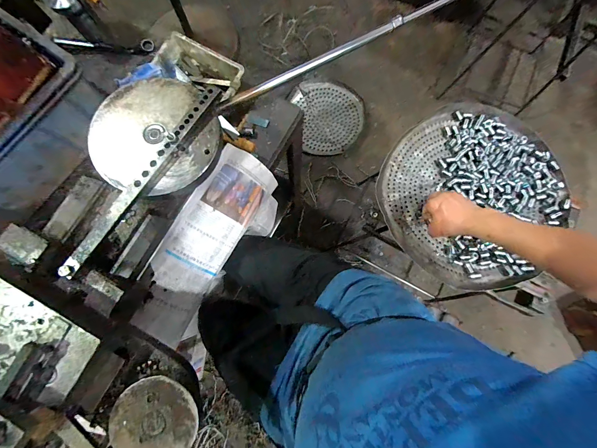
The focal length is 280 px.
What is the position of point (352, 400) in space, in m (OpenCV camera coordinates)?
(0.053, 0.174, 0.274)

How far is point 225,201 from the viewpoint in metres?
0.51

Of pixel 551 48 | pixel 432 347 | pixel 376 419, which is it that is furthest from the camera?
pixel 551 48

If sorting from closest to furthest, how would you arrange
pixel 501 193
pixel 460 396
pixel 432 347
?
pixel 460 396, pixel 432 347, pixel 501 193

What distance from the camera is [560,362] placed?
3.707ft

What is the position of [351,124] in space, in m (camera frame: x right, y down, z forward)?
(0.254, -0.483, 1.344)

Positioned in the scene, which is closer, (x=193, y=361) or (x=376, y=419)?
(x=376, y=419)

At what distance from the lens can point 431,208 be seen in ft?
1.66

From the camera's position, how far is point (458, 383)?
21.1 centimetres

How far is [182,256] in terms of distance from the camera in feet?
1.60

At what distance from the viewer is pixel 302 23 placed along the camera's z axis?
4.716 feet

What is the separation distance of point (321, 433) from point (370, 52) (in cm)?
159.7

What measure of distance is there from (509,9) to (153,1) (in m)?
1.81

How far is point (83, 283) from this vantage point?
1.222 feet

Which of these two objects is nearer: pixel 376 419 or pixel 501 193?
pixel 376 419

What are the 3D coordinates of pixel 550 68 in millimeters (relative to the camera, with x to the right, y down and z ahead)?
(1244, -766, 1371)

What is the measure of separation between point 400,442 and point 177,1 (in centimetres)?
162.1

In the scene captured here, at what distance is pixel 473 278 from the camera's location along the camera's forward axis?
1.818 ft

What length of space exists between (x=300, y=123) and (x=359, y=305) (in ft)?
3.40

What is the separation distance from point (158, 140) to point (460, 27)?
1646 millimetres

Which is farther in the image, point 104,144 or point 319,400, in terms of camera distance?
point 104,144

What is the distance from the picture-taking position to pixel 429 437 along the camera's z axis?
0.19 meters

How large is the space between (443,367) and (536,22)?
6.199ft
